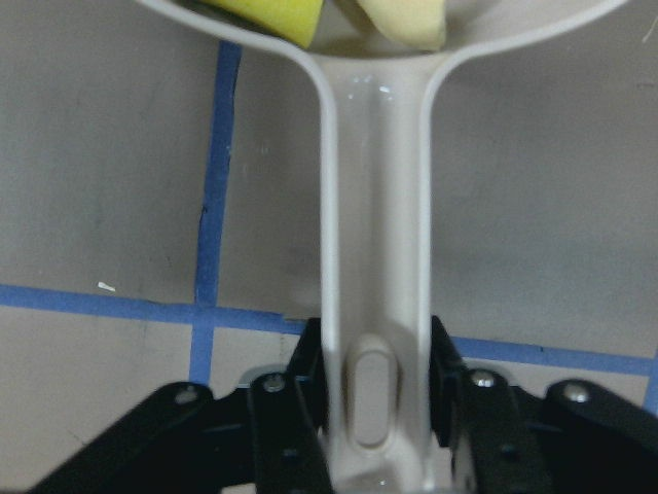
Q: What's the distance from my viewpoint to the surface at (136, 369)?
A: I'd say 21.9 centimeters.
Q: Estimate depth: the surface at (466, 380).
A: About 10.7 centimeters from the camera.
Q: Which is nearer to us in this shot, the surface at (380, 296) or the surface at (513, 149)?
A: The surface at (380, 296) sits closer.
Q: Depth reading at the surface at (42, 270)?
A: Its depth is about 21.3 centimeters.
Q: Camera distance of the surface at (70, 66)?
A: It's about 21.0 centimeters away.
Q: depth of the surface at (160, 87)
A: The camera is 21.3 centimeters from the surface at (160, 87).
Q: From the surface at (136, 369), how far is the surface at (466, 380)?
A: approx 16.7 centimeters
